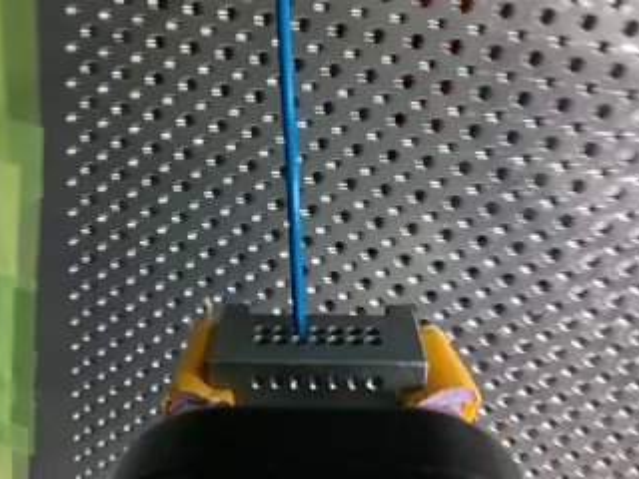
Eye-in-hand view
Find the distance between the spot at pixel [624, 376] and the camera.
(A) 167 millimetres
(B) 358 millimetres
(B)
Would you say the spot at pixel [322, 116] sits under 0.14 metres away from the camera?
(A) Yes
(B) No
(B)
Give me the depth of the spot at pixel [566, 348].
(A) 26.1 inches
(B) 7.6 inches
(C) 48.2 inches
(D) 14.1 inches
(D)
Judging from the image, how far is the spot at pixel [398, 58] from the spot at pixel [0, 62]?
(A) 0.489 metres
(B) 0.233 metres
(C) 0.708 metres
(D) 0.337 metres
(B)
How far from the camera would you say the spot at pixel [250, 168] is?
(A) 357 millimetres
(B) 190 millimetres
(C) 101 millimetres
(A)
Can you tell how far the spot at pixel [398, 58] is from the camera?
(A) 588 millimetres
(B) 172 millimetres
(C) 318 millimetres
(C)
